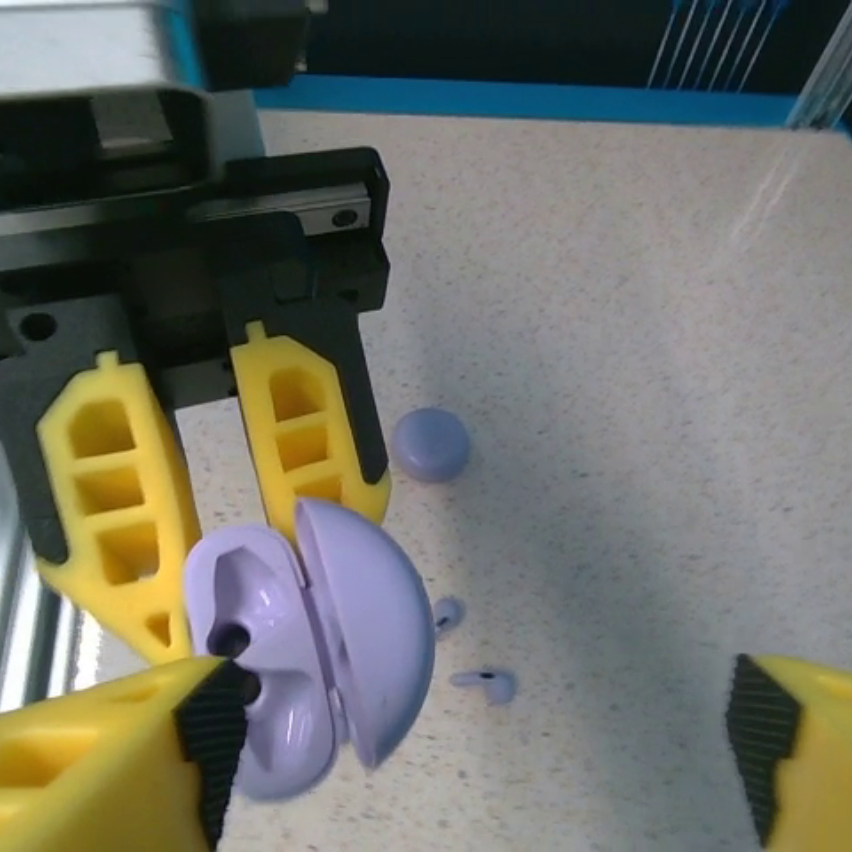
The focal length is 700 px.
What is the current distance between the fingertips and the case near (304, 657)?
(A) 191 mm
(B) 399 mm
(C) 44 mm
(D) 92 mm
(C) 44 mm

